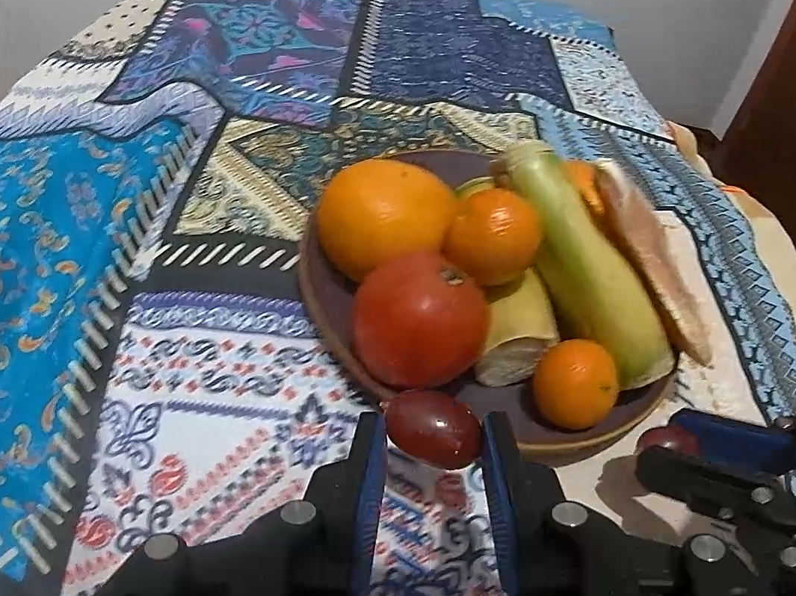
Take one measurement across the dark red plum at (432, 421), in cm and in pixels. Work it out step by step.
Physical size ≈ 2.0 cm
Edges: (432, 390), (432, 465)
Apparent size = 465 - 390 = 75 px
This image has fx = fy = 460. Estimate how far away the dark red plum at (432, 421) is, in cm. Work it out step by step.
Depth = focal length * physical size / apparent size = 460 * 2.0 / 75 = 12.3 cm
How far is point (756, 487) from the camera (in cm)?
10.7
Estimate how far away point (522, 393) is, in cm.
18.6
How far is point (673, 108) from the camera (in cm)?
171.5
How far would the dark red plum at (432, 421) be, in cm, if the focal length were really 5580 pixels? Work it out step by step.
Depth = focal length * physical size / apparent size = 5580 * 2.0 / 75 = 148.8 cm
